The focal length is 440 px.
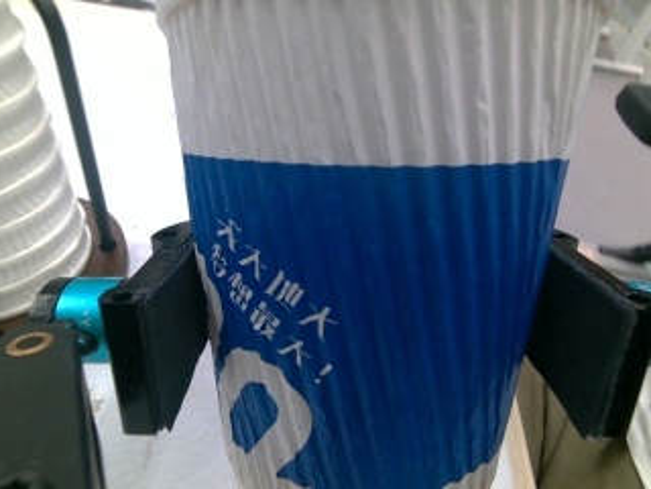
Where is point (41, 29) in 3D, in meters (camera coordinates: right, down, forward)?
(-0.295, -0.223, 0.446)

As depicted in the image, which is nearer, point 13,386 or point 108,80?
point 13,386

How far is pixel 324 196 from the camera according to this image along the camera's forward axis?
61 mm

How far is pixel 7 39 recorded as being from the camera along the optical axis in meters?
0.140

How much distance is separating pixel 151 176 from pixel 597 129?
6.741 ft

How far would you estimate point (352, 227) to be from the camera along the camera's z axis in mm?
61

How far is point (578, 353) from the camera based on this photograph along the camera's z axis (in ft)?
0.252

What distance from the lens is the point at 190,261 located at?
0.082m

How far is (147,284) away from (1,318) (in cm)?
15.2

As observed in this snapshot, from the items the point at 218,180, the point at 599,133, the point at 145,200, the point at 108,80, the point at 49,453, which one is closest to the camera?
the point at 49,453

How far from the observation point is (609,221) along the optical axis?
1337 mm

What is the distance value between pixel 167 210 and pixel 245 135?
21.8 centimetres

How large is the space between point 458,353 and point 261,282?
3.3 cm

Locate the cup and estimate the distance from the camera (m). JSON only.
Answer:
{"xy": [375, 253], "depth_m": 0.062}

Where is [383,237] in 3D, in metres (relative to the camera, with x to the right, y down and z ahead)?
(0.008, -0.001, 0.061)

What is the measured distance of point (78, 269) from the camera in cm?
20.2

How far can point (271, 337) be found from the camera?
0.071 meters

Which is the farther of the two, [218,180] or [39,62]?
[39,62]
